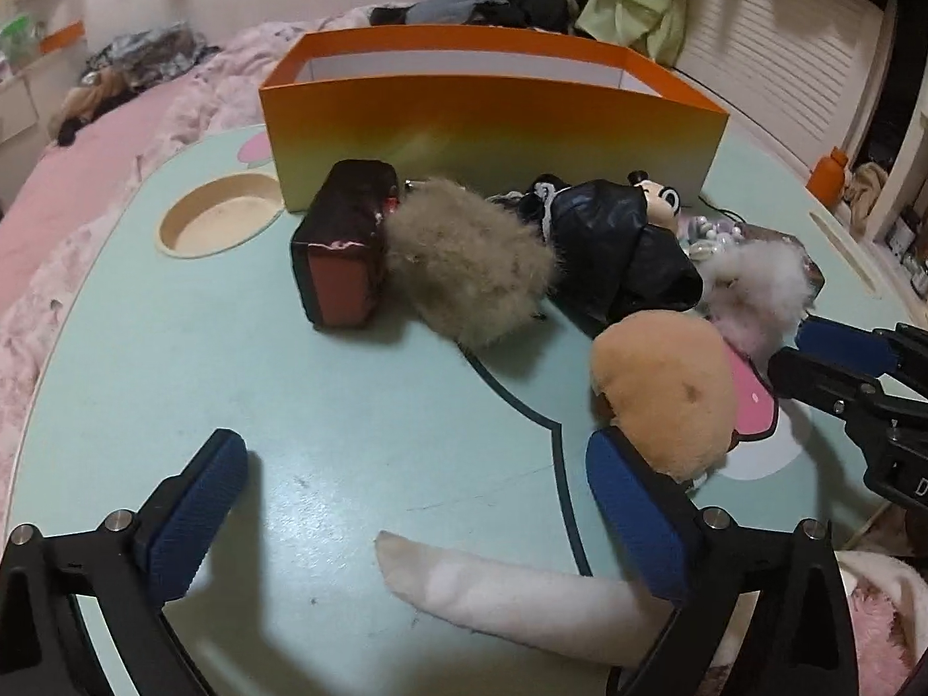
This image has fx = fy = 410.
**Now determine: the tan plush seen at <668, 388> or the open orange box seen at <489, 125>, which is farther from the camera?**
Farther: the open orange box

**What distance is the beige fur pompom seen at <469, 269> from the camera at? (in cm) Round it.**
11 centimeters, roughly.

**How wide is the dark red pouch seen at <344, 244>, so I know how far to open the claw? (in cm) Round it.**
That'd be about 3 centimeters.

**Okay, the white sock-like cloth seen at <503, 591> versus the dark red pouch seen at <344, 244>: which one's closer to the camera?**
Pretty sure it's the white sock-like cloth.

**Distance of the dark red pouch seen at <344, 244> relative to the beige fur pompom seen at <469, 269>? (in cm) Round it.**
I'd say 4 centimeters.

